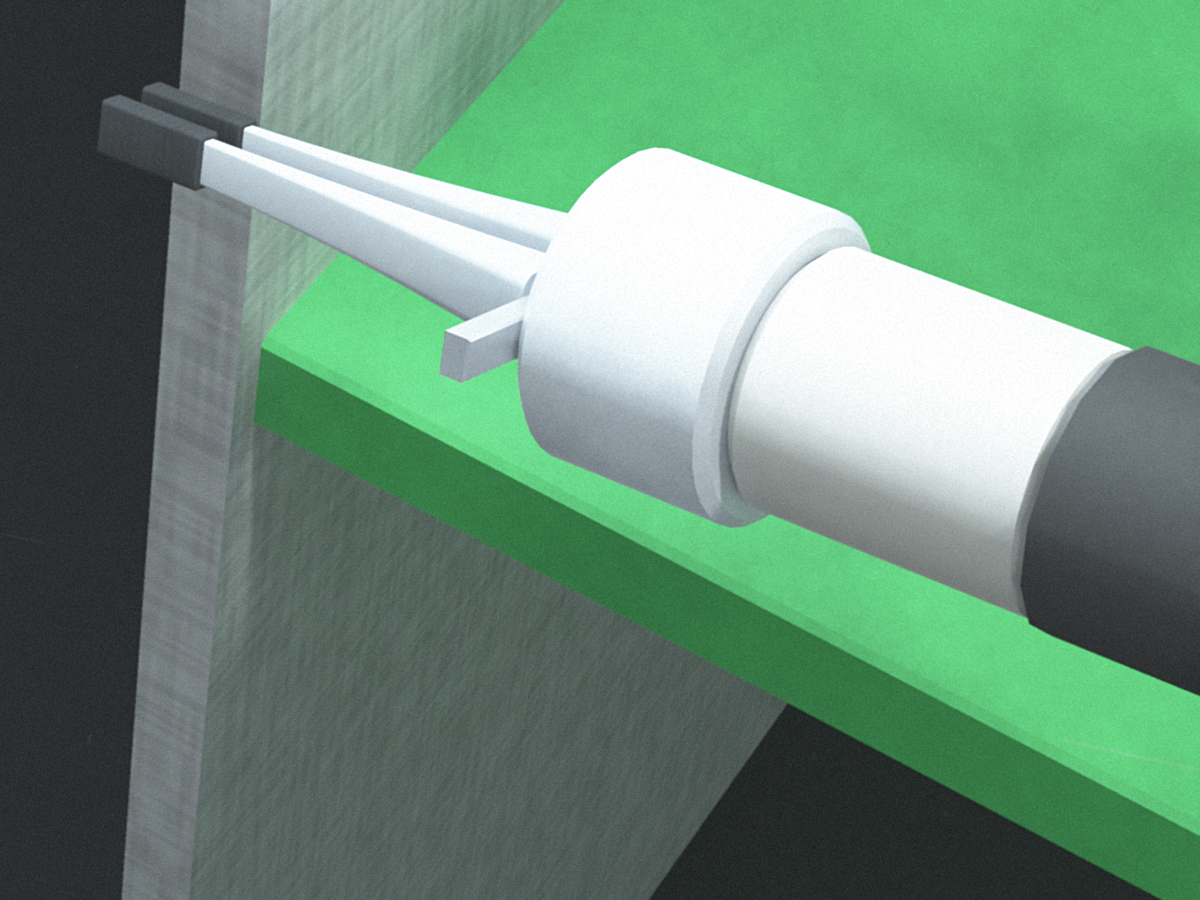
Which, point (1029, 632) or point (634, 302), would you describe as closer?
point (634, 302)

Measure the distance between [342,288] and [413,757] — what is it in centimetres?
30.4

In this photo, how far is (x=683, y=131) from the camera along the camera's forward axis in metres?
1.04

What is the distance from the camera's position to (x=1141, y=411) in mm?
758

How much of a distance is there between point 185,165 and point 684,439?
0.14 meters

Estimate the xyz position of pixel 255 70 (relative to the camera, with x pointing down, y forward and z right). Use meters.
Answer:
(-0.079, 0.901, -0.072)

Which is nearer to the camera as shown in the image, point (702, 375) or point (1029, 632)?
point (702, 375)

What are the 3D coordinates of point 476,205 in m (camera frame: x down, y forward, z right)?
(-0.048, 0.852, -0.024)

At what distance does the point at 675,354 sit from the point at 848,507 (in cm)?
4.2

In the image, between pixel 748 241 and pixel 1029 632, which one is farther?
pixel 1029 632

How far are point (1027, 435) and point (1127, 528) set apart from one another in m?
0.03

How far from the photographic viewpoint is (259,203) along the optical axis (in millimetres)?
863

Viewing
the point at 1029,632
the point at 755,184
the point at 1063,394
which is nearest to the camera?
the point at 1063,394

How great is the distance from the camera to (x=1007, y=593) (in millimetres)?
775

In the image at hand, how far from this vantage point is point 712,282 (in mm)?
791

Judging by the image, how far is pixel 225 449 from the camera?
0.99 m

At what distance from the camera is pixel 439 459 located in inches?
38.20

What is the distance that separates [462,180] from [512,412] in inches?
2.84

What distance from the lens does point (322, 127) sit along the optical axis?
94.6 cm

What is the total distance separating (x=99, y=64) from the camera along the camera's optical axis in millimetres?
1946

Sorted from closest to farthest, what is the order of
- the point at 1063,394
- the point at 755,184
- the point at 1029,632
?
1. the point at 1063,394
2. the point at 755,184
3. the point at 1029,632

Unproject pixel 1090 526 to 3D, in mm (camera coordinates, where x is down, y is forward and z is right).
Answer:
(13, 755, 85)

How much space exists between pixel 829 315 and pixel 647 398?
0.04m
